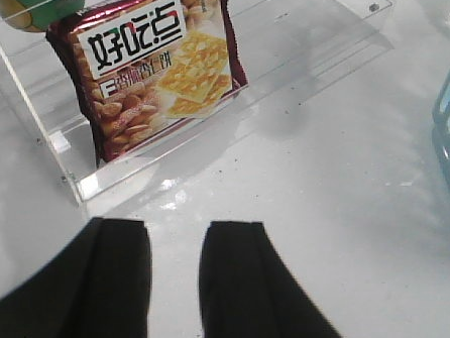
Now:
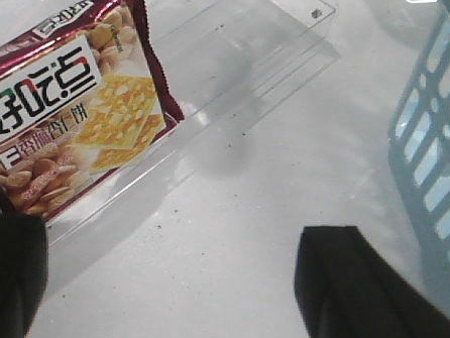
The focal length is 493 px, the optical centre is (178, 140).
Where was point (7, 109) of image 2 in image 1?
[112, 45]
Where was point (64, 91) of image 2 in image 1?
[156, 38]
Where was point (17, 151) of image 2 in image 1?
[114, 84]
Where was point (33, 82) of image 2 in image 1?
[134, 25]
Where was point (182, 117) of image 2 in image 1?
[246, 83]
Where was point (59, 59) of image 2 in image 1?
[156, 9]
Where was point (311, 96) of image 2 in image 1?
[363, 77]
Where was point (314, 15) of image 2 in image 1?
[371, 9]
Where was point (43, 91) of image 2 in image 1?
[141, 35]
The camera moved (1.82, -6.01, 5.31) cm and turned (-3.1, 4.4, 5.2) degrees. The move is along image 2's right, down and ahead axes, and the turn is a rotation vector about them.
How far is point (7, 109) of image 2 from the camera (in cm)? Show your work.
Same point in image 1: (112, 45)
Lens distortion: small
Corrected for the turn = (112, 45) rotated by (3.1, -4.4, -5.2) degrees = (62, 24)
Disparity in y = 24 - 109 = -85 px
Pixels from centre = 24 - 140 = -116 px
Depth = (focal length · move down - pixels from centre · move ahead) / disparity = (493 · (-6.01) - (-116) · 5.31) / (-85) = (-2962.93 - (-615.96)) / (-85) = -2346.97 / (-85) = 27.6 cm
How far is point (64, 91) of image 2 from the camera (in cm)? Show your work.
Same point in image 1: (156, 38)
Lens distortion: small
Corrected for the turn = (156, 38) rotated by (3.1, -4.4, -5.2) degrees = (107, 13)
Disparity in y = 13 - 91 = -78 px
Pixels from centre = 13 - 140 = -127 px
Depth = (focal length · move down - pixels from centre · move ahead) / disparity = (493 · (-6.01) - (-127) · 5.31) / (-78) = (-2962.93 - (-674.37)) / (-78) = -2288.56 / (-78) = 29.3 cm
